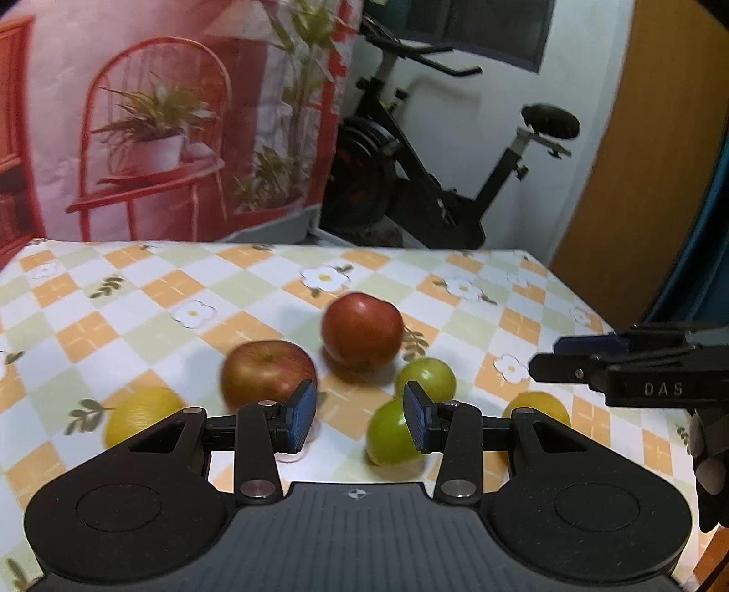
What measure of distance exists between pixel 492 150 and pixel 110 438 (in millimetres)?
1482

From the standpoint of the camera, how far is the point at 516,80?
1043 mm

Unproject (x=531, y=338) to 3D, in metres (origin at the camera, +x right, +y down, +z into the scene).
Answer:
(0.207, 0.036, 0.373)

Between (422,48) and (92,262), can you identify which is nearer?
(92,262)

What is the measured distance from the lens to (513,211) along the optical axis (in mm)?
1311

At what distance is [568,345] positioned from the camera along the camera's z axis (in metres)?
0.216

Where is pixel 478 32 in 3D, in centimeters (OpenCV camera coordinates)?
(54.2, -124.4, 108.8)

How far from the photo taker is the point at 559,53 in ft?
2.920

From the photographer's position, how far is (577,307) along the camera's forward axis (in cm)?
46.6

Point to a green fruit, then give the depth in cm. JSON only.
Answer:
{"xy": [390, 433], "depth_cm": 20.3}

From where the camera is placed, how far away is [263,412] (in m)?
0.099

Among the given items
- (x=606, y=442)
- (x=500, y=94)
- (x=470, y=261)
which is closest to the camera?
(x=606, y=442)

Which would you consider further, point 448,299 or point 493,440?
point 448,299

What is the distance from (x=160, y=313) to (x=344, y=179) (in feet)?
3.832

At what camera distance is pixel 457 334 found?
1.165 feet

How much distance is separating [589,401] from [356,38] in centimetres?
141.0

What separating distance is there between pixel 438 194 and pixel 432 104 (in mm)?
614

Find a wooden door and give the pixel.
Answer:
(638, 137)

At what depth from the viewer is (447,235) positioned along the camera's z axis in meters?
1.241

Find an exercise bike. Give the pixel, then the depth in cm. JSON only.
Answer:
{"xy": [414, 199], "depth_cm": 124.0}
